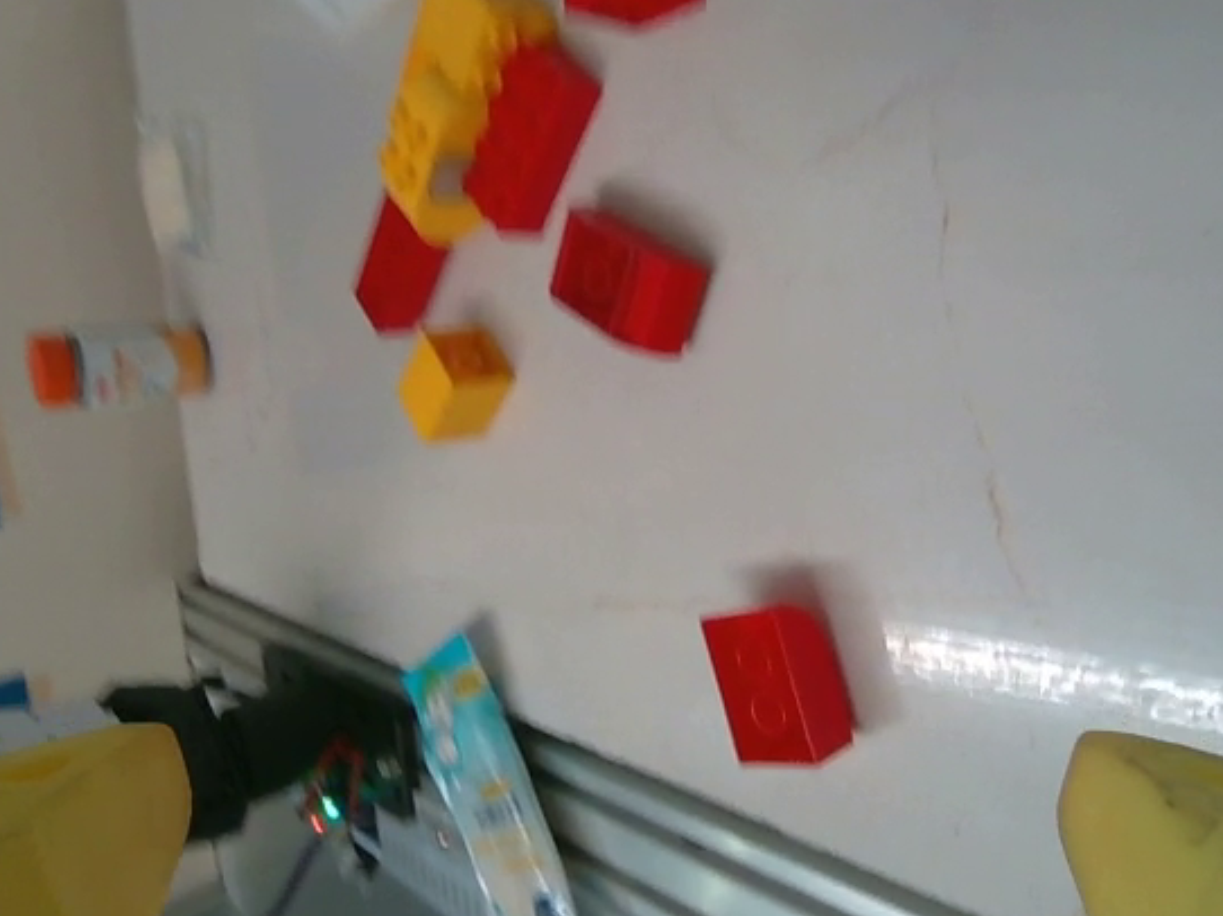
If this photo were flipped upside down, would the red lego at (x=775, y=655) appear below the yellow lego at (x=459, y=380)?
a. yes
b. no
b.

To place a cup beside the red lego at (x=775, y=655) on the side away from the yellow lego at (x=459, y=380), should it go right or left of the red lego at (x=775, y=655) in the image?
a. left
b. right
b.

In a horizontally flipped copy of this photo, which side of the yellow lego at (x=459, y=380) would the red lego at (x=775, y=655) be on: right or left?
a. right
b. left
b.

